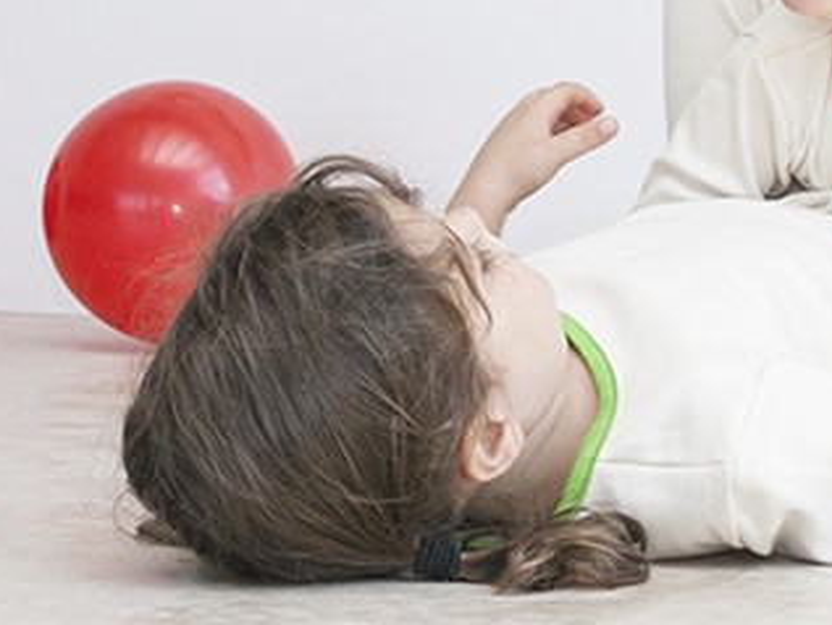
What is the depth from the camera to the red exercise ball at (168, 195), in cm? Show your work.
Edge pixels: (235, 94), (70, 295)
True size across the line of sight ≈ 24.1 cm
Apparent size = √((235 - 70)² + (295 - 94)²) = 260 px
Focal length ≈ 2840 px
Distance from the camera = focal length × true size / apparent size = 2840 × 24.1 / 260 = 263.2 cm
